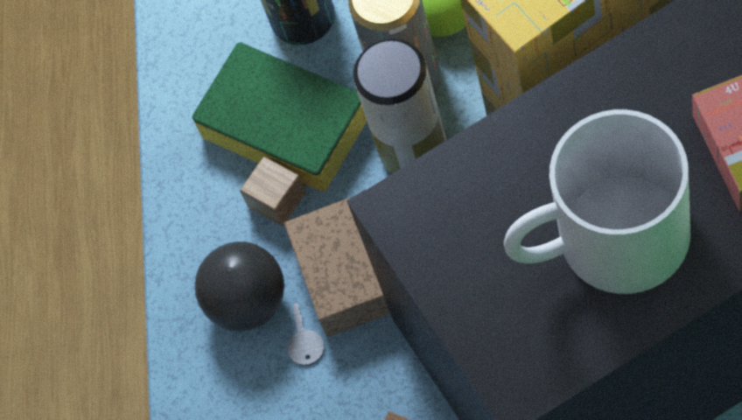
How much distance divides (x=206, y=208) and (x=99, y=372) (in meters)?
1.02

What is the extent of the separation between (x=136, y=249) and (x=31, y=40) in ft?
1.16

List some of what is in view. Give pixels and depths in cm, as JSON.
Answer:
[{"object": "ball", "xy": [239, 286], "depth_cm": 154.6}, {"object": "can", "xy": [398, 101], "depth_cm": 151.3}]

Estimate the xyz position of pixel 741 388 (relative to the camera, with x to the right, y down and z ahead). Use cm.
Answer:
(26.0, 12.5, 149.4)

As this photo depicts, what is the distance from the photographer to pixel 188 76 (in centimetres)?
169.9

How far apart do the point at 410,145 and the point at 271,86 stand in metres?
0.14

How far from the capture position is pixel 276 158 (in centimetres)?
162.5

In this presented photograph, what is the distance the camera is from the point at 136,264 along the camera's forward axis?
8.804ft

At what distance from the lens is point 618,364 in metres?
1.32

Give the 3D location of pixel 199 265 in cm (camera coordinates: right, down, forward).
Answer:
(-12.6, 4.1, 157.6)

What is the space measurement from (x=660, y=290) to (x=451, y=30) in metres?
0.39

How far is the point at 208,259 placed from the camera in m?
1.56

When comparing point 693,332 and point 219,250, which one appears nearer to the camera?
point 693,332

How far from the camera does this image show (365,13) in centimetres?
154.3

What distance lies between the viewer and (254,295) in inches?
60.99

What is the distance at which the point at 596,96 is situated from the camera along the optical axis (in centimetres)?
139.6

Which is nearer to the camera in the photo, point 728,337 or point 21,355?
point 728,337

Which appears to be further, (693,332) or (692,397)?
(692,397)
